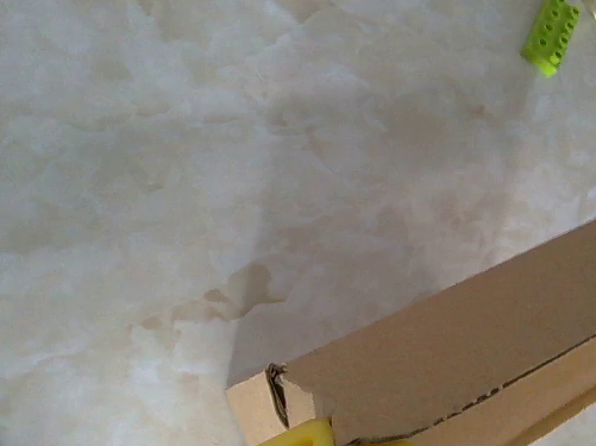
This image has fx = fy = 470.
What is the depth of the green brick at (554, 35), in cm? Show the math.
True size: about 3.2 cm
Endpoints: (532, 26), (568, 41)
Size in pixels = sqrt((568 - 532)^2 + (41 - 26)^2) = 39 px
Distance from the camera = focal length * true size / size in pixels = 470 * 3.2 / 39 = 38.6 cm
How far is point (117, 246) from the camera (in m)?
0.252
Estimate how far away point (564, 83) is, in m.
0.377
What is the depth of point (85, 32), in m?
0.263
